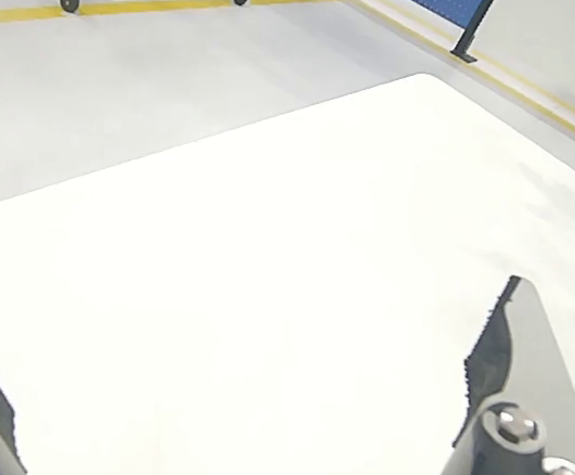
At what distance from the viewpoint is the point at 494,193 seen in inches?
24.96

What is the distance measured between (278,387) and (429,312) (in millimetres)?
170

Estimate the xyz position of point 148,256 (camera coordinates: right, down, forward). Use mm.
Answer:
(-95, 13, 351)

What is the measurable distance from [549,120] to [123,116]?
232.1 centimetres

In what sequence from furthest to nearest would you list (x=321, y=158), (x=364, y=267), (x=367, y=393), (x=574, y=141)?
(x=574, y=141)
(x=321, y=158)
(x=364, y=267)
(x=367, y=393)

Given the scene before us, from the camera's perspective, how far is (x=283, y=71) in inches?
86.77

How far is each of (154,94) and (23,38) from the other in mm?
498

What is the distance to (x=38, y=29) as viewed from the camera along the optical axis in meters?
1.77

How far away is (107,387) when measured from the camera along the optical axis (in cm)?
26.8

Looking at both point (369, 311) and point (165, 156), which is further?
point (165, 156)

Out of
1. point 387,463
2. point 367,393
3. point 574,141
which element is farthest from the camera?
point 574,141

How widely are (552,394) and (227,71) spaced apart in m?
2.07

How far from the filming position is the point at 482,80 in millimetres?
2998

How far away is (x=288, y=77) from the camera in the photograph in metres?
2.17

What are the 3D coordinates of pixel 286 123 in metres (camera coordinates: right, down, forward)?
(-0.002, -0.123, 0.569)

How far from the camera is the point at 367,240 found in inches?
18.56

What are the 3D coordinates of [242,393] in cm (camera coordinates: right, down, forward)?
(-2.7, 9.1, 30.2)

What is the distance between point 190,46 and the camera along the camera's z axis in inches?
82.17

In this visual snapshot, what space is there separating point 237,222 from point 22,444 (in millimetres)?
232

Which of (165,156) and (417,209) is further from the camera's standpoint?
(417,209)

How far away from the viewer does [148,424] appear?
26.2 centimetres

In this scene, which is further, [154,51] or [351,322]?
[154,51]

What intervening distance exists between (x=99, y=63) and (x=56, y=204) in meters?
1.58
